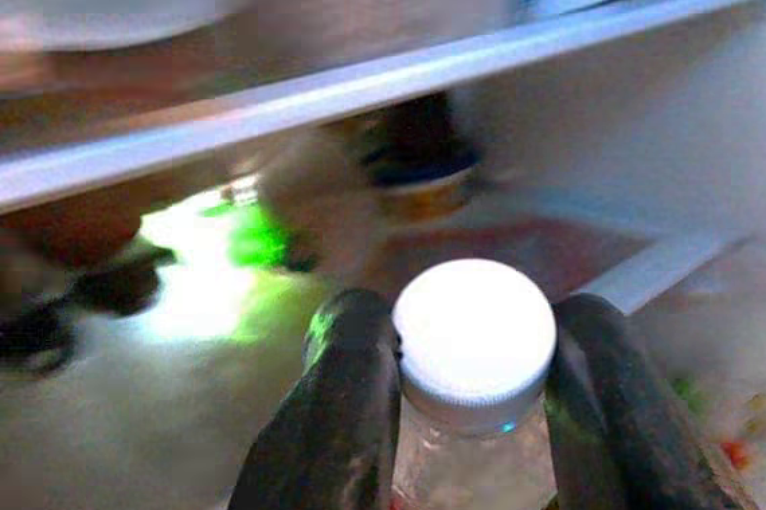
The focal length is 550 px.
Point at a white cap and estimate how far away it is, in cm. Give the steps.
Pixel: (473, 320)
Edges: (466, 259), (489, 430)
Apparent size = √((489 - 466)² + (430 - 259)²) = 173 px
Actual size ≈ 2.9 cm
Distance = focal length × actual size / apparent size = 550 × 2.9 / 173 = 9.2 cm
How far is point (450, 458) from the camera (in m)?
0.106
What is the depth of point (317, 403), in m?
0.067
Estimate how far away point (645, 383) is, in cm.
6.8
